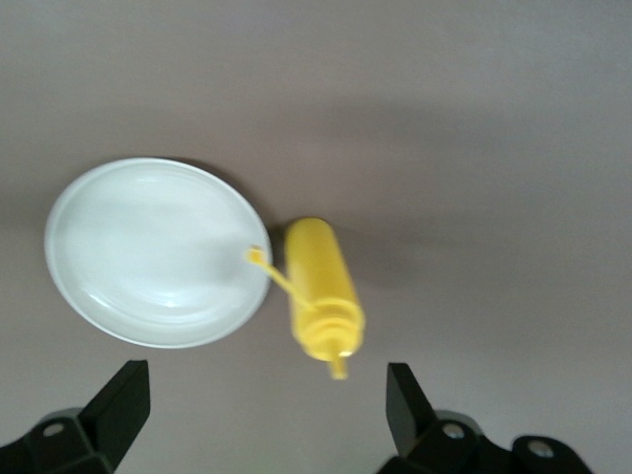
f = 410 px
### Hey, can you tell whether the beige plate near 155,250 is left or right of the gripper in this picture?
left

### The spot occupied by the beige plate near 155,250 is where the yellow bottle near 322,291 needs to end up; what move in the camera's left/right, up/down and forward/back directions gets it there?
15.5 centimeters to the left; 2.2 centimeters up; 10.2 centimeters forward

